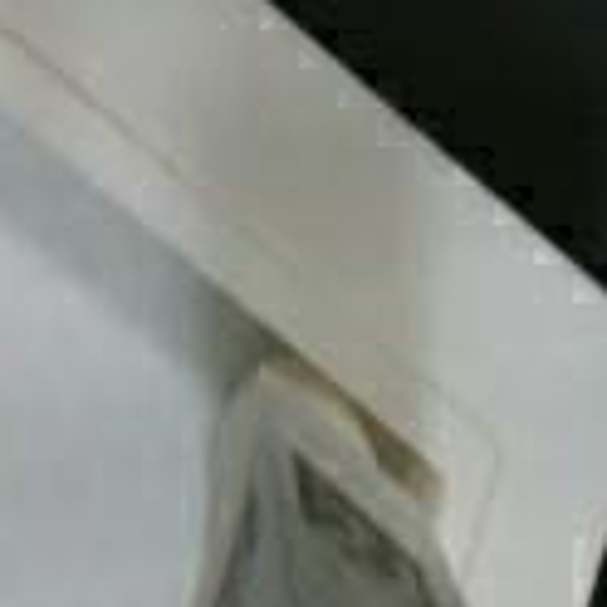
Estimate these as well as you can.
Query: Give me the range from the camera to point (17, 531).
Result: 6.0 in, roughly.
Query: Would you say point (398, 41) or point (477, 452) is farther from the camera?
Result: Point (398, 41) is deeper.
Query: What margin of depth does point (438, 134) have over point (418, 526)?
Result: Depth difference is 1.3 in.
